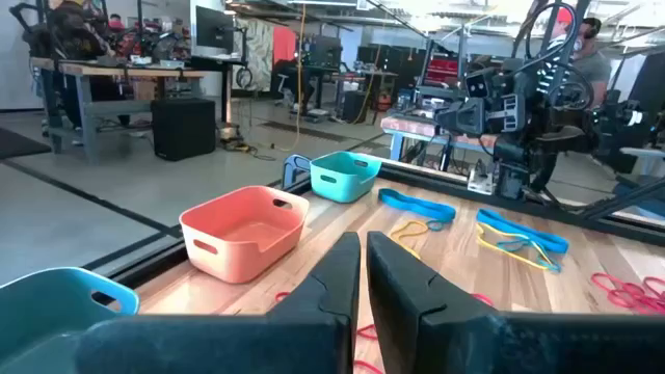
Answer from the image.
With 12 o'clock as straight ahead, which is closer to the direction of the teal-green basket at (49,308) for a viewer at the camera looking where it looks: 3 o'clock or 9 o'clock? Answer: 9 o'clock
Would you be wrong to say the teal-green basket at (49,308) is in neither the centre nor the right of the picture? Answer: no
